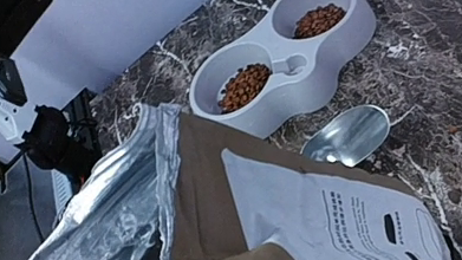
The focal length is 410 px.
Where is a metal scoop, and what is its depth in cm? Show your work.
Location: (359, 129)
Endpoints: (332, 119), (364, 157)
Apparent size = sqrt((364 - 332)^2 + (157 - 119)^2) = 50 px
Actual size: about 5.5 cm
Depth = focal length * actual size / apparent size = 410 * 5.5 / 50 = 45.1 cm
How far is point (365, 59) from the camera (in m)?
0.540
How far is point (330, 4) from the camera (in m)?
0.612
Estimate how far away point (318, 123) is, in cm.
51.8
